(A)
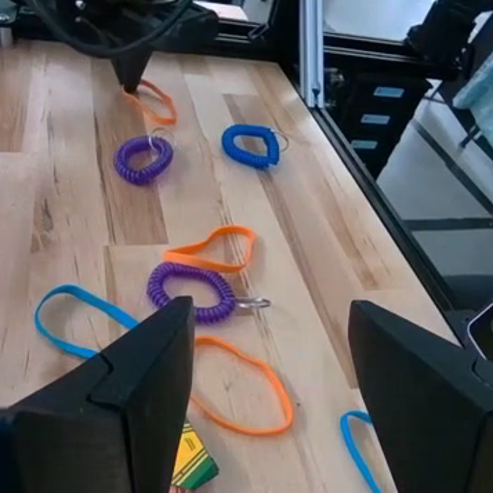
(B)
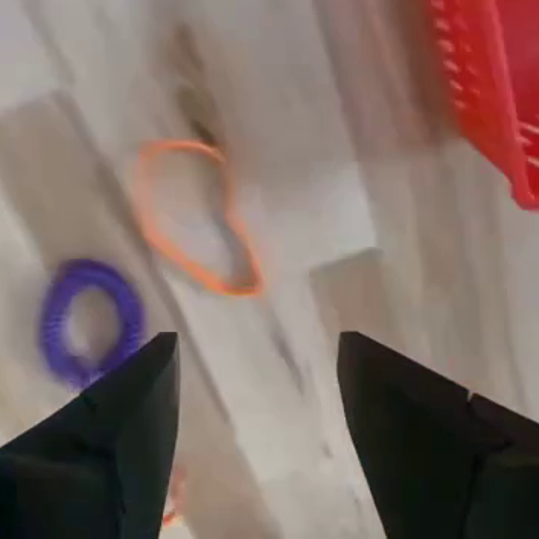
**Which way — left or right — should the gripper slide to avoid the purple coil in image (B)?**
right

